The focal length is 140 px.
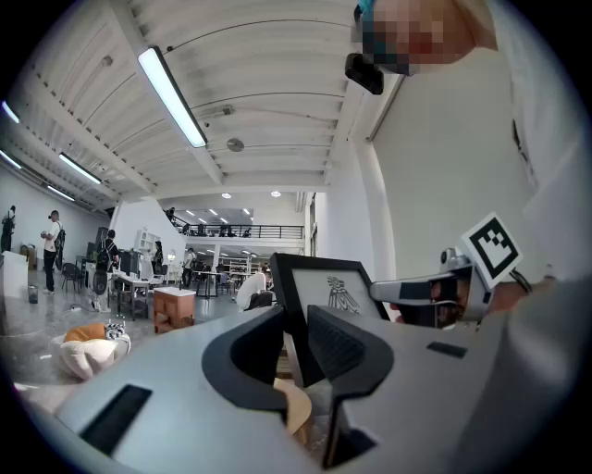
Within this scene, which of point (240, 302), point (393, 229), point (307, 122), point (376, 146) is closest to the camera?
point (393, 229)

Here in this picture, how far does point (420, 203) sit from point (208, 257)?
21.616 feet

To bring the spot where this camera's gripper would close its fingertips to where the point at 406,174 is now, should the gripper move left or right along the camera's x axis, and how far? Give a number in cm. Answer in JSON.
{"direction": "right", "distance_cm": 82.5}

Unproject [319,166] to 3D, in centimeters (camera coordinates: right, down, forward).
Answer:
(41.4, -122.5, 223.6)

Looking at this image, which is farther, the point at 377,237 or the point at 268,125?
the point at 268,125

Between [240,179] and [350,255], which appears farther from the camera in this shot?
[240,179]

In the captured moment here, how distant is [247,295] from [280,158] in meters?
2.380

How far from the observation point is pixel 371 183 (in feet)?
3.788

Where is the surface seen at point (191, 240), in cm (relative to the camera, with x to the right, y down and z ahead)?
(-450.2, 12.8, 521.4)

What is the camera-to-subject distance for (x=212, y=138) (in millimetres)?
1564

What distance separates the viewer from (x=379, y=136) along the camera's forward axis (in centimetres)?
110.8

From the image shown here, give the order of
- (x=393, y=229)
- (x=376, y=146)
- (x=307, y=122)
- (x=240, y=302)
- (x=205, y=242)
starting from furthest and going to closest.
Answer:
(x=205, y=242)
(x=240, y=302)
(x=307, y=122)
(x=376, y=146)
(x=393, y=229)

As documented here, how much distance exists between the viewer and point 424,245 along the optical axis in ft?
2.317

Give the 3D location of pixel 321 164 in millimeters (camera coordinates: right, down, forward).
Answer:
(438, -1237, 2189)

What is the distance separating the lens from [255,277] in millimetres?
2458

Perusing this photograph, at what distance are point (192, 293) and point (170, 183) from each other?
2399 millimetres

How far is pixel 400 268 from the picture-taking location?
918 mm

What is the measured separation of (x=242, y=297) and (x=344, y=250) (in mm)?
1879

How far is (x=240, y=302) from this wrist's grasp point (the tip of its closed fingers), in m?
2.602

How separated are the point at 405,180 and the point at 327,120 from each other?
1225mm

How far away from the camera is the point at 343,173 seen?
1.654 metres

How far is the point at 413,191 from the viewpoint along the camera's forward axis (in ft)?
2.597

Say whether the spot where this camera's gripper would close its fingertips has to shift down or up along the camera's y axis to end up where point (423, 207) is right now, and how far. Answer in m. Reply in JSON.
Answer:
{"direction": "up", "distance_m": 0.244}

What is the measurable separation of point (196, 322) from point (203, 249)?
424.0 centimetres

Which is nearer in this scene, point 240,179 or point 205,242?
point 240,179

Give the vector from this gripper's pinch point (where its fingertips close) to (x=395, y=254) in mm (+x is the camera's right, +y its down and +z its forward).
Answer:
(796, 82, 873)

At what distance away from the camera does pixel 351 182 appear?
1.438 m
